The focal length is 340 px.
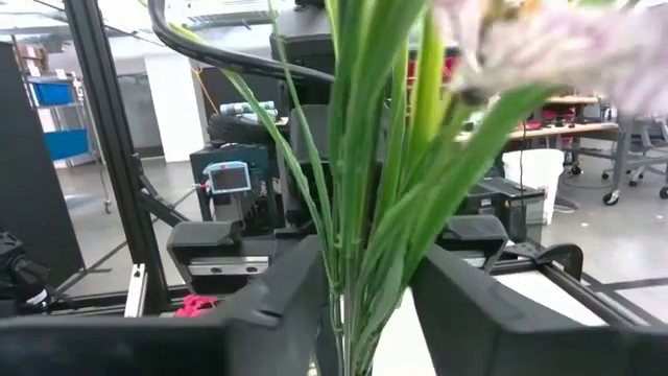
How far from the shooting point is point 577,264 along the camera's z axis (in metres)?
0.641

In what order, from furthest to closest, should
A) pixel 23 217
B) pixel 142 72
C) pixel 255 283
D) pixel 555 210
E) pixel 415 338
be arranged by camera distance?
pixel 142 72 > pixel 555 210 > pixel 23 217 > pixel 415 338 > pixel 255 283

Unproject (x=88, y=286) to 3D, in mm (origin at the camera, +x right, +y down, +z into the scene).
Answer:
(-1797, 704, 2420)

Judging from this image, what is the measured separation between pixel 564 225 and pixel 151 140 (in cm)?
491.7

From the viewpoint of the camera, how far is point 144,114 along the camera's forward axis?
14.852 ft

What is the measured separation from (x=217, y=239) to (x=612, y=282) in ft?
8.306

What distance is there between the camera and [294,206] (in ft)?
0.638

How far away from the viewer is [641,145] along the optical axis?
3.207 m

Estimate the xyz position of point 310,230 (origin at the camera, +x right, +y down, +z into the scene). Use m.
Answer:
(-0.014, 0.023, 0.190)

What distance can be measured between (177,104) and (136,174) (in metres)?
4.596

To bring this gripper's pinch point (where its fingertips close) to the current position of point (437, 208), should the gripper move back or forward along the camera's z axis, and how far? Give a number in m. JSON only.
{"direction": "back", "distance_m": 0.025}

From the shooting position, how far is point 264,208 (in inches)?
112.95

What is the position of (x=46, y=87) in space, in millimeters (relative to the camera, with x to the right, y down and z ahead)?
(-2880, -1019, 3319)

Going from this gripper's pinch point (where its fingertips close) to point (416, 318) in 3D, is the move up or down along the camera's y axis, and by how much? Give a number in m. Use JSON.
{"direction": "down", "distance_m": 0.188}

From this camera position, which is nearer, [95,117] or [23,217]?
[95,117]

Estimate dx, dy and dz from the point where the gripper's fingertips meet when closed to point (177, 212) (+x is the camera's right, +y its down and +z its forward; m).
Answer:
(-0.279, 0.020, 0.462)

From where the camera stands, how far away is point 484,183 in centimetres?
232.6

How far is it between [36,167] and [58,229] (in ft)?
1.550

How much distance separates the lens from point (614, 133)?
9.836 feet

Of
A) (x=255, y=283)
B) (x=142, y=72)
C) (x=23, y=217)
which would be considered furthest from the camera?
(x=142, y=72)

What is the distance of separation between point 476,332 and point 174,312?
2.137 ft

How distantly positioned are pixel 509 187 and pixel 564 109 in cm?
206.4

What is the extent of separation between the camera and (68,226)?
2.567 m

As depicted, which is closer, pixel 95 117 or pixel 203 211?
pixel 95 117

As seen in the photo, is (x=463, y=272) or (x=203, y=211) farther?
(x=203, y=211)

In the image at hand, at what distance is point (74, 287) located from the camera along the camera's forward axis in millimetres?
2439

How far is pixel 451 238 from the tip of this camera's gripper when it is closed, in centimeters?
8.3
